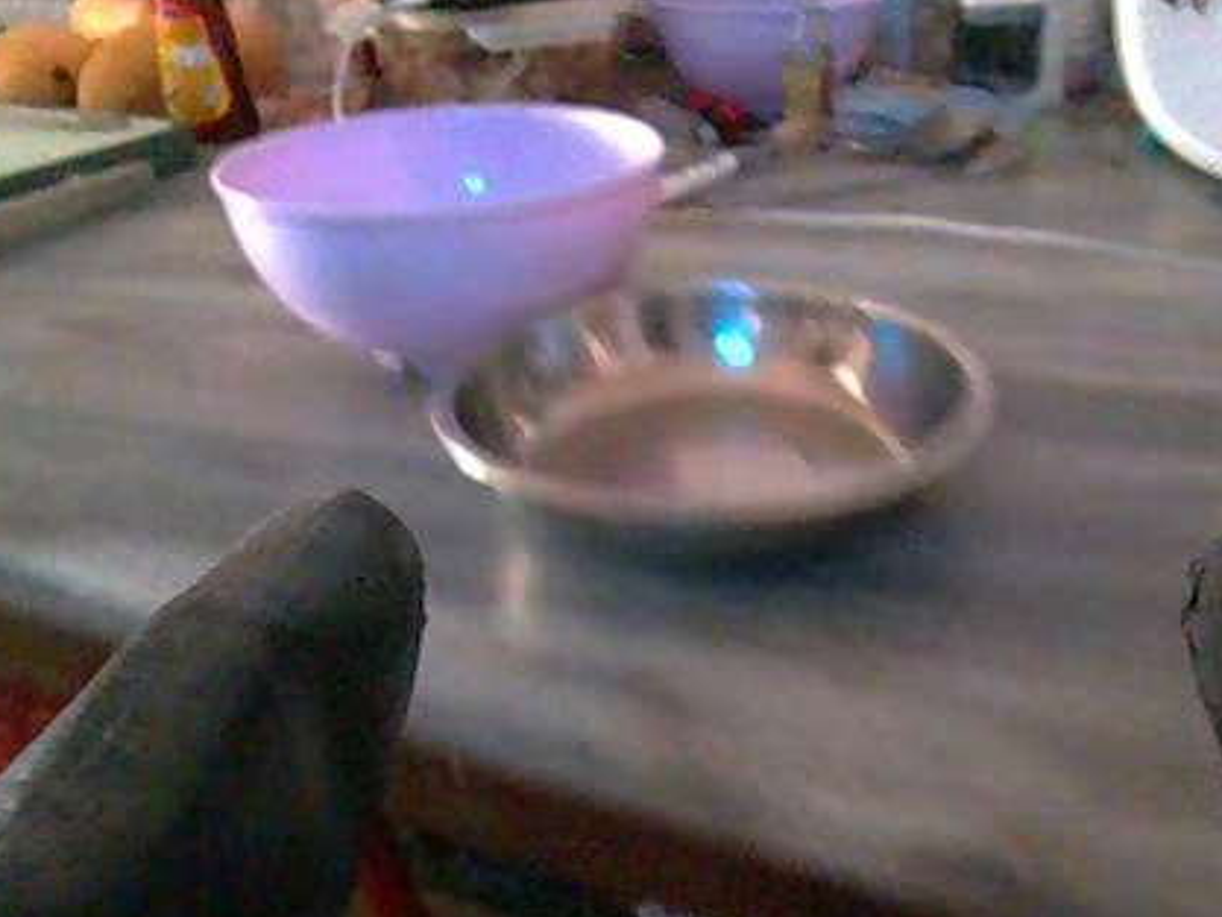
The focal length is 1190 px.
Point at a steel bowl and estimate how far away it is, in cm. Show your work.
Position in the image: (728, 417)
Endpoints: (432, 416), (991, 416)
Apparent span = 991 - 432 = 559 px
Actual span ~ 14.1 cm
Distance from the camera = focal length * actual span / apparent span = 1190 * 14.1 / 559 = 30.0 cm
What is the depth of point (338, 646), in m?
0.080
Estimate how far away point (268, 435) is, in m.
0.356
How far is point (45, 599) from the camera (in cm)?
29.2
